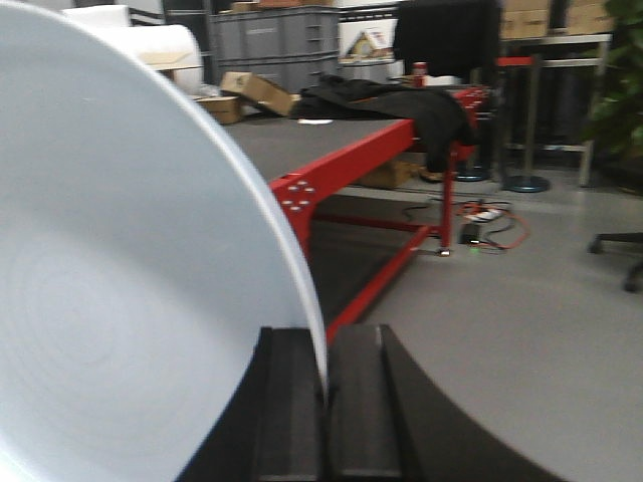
[request] If you measured from the camera, would point (585, 268) or point (34, 123) be closer?
[reply] point (34, 123)
[request] How much depth separates point (199, 437) from point (580, 397)? Use meters. Roughly is fine. Leave out the unit.
[reply] 1.4
[request] Work out how much farther point (608, 275) lies from the camera than point (102, 205) does. Use meters. Roughly is fine. Leave out the unit.
[reply] 2.1
